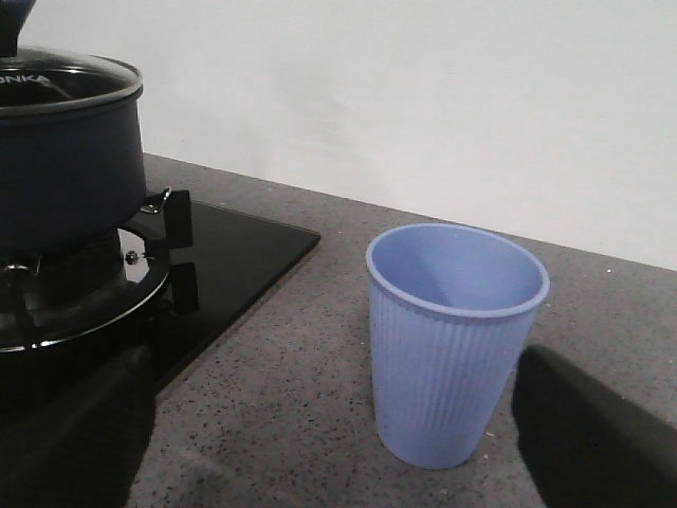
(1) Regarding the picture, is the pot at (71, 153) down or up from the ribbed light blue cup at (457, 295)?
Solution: Up
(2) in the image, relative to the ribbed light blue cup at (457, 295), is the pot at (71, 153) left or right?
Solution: Left
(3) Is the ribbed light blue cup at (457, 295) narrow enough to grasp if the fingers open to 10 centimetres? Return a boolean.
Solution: True
